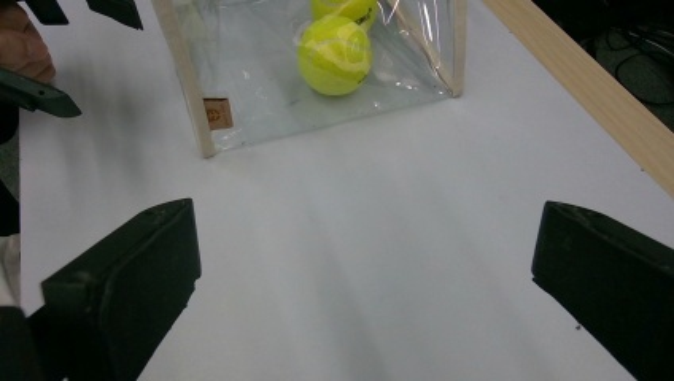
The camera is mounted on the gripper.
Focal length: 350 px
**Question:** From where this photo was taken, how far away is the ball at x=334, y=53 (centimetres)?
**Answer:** approx. 26.9 cm

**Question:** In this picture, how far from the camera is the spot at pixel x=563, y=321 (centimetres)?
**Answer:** approx. 24.3 cm

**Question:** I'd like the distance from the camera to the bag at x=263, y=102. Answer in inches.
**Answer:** approx. 12.6 in

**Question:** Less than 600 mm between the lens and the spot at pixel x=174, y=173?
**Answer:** yes

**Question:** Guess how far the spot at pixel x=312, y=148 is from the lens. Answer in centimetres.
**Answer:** approx. 29.9 cm

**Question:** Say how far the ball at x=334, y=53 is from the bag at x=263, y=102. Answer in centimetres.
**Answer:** approx. 8.8 cm

